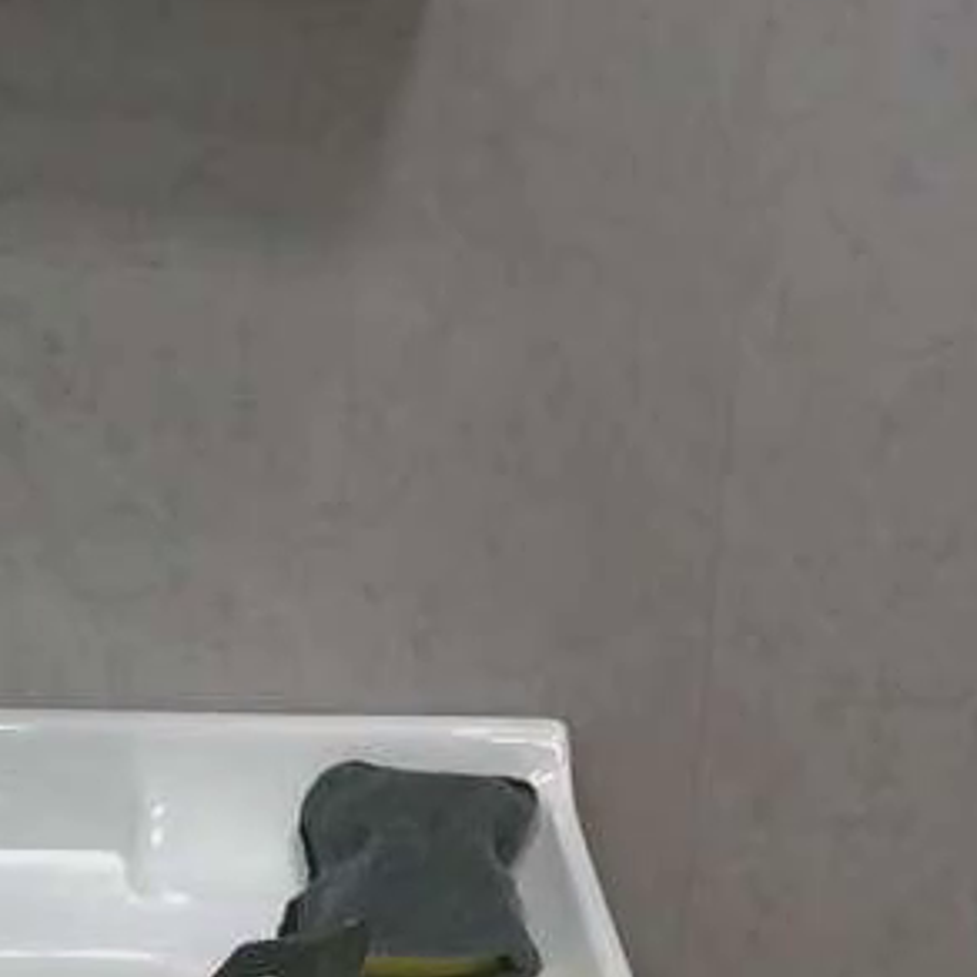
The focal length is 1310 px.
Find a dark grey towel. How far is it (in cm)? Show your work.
Location: (413, 851)
Edge pixels: (308, 874), (517, 895)
Size in pixels = √((517 - 308)² + (895 - 874)²) = 210 px
Actual size ≈ 9.5 cm
Distance from the camera = focal length × actual size / size in pixels = 1310 × 9.5 / 210 = 59.3 cm
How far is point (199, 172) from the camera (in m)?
0.60
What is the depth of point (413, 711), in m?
0.69
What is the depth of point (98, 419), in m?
0.62
